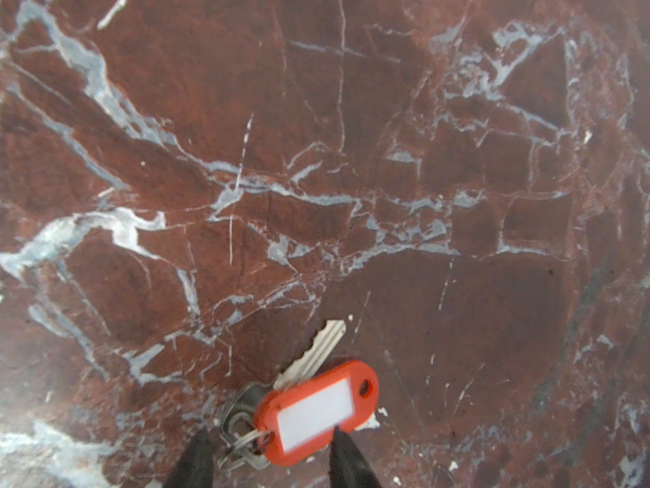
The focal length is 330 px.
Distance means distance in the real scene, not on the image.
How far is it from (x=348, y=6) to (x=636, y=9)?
172 mm

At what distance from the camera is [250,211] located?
0.105 m

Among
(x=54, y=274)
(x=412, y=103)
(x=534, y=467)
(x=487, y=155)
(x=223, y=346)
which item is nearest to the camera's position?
(x=54, y=274)

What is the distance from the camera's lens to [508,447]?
0.168m

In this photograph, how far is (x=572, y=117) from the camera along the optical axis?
18.3 centimetres

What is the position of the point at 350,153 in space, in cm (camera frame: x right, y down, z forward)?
(0.8, -3.0, 12.3)

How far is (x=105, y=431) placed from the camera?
0.084m

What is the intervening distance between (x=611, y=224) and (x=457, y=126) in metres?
0.113

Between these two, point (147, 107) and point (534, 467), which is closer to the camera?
point (147, 107)

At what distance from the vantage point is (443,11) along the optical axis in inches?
5.59

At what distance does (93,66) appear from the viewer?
0.082 meters

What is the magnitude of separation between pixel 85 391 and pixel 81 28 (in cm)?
9.2

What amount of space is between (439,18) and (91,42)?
124mm

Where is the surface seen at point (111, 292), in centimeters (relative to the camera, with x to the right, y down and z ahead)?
(-6.0, 1.3, 8.5)

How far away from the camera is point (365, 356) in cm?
12.8

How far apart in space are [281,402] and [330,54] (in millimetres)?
110

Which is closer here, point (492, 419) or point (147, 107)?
point (147, 107)

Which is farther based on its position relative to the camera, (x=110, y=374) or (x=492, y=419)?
(x=492, y=419)

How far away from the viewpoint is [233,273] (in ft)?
0.335

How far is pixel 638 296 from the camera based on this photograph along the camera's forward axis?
0.216 metres

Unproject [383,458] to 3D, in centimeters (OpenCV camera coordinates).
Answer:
(2.2, 7.8, 13.3)

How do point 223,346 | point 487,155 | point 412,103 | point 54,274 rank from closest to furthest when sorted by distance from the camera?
point 54,274
point 223,346
point 412,103
point 487,155

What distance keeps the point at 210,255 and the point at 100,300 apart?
3.3cm
